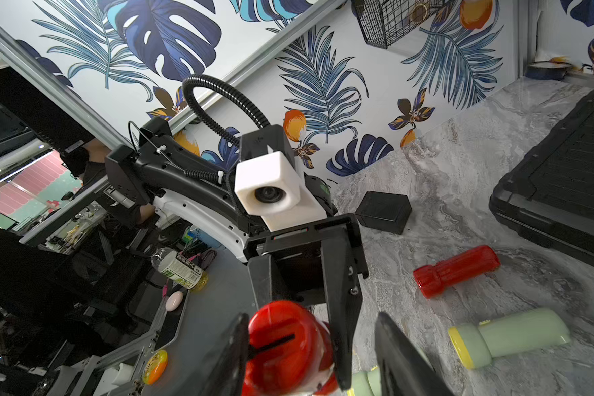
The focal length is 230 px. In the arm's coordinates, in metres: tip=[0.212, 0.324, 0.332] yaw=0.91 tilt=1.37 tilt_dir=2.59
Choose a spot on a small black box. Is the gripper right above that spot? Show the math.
Small black box: at (382, 212)
Spot straight below the gripper: (319, 330)
Error right in the image ≈ 0.018 m
Error up in the image ≈ 0.324 m
Image right, in the arm's axes = (cos(yaw), sin(yaw)) = (cos(0.91), sin(0.91)) = (0.614, 0.790)
Image up, in the arm's axes = (-sin(yaw), cos(yaw)) = (-0.790, 0.614)
Move = error right × image right + error up × image up = 0.018 × (0.614, 0.790) + 0.324 × (-0.790, 0.614) = (-0.245, 0.213) m
Target = tip + move = (0.212, 0.324) + (-0.245, 0.213) = (-0.033, 0.537) m
Length of the move = √((-0.245)² + 0.213²) = 0.325 m
Lined up (within 0.02 m)? 0.325 ≥ 0.02, so no
